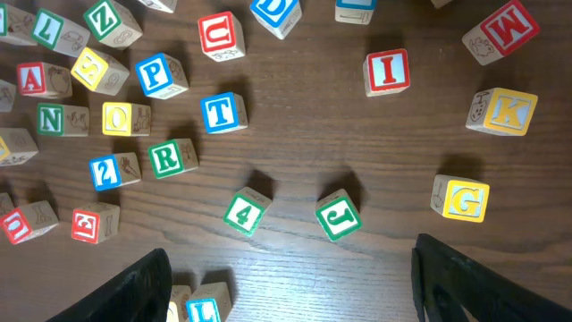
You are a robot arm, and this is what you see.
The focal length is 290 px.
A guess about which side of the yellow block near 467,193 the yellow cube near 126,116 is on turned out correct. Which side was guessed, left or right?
left
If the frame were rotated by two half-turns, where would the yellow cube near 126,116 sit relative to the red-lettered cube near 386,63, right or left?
left
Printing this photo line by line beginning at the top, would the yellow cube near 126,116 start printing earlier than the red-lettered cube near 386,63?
no
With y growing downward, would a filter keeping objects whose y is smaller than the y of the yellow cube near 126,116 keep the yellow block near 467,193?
no
